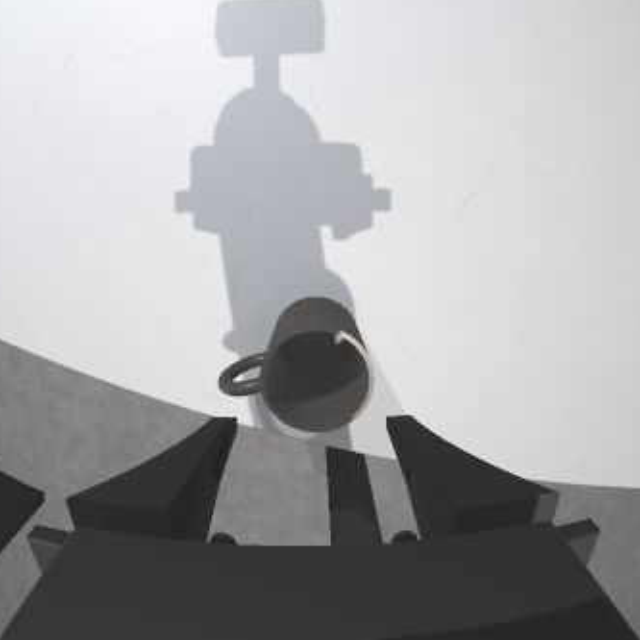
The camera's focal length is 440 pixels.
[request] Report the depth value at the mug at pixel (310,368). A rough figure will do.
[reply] About 359 millimeters from the camera.
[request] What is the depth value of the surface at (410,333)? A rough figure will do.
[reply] Its depth is about 358 millimeters.
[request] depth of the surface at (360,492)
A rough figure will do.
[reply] The depth is 798 millimeters.
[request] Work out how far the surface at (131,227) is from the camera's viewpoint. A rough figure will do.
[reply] 335 millimeters or so.
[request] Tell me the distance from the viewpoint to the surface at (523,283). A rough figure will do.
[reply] About 350 millimeters from the camera.
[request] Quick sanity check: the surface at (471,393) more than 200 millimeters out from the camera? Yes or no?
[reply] yes
